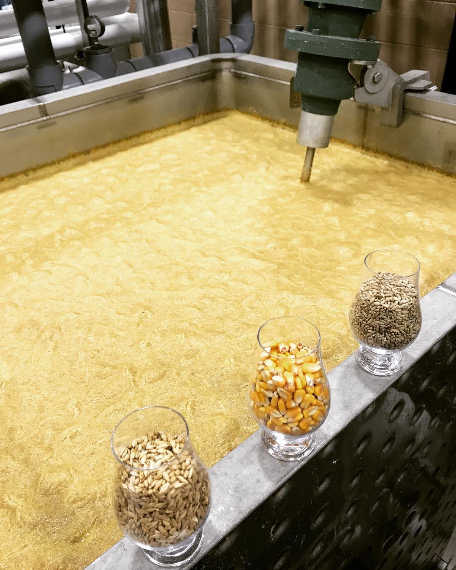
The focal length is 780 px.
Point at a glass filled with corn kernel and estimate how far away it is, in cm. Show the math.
Location: (288, 386)
Opposite edges: (288, 317), (289, 460)
Apparent span = √((289 − 288)² + (460 − 317)²) = 143 px
Physical span ≈ 10.6 cm
Depth = focal length × physical span / apparent span = 780 × 10.6 / 143 = 57.8 cm
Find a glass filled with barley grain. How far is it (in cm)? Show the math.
Location: (159, 485)
Opposite edges: (145, 408), (174, 565)
Apparent span = √((174 − 145)² + (565 − 408)²) = 160 px
Physical span ≈ 11.0 cm
Depth = focal length × physical span / apparent span = 780 × 11.0 / 160 = 53.6 cm
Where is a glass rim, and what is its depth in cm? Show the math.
Location: (162, 464)
Opposite edges: (114, 457), (185, 420)
Apparent span = √((185 − 114)² + (457 − 420)²) = 80 px
Physical span ≈ 5.3 cm
Depth = focal length × physical span / apparent span = 780 × 5.3 / 80 = 51.7 cm
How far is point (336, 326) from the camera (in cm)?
79.9
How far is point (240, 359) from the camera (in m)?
0.768
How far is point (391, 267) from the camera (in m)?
0.681
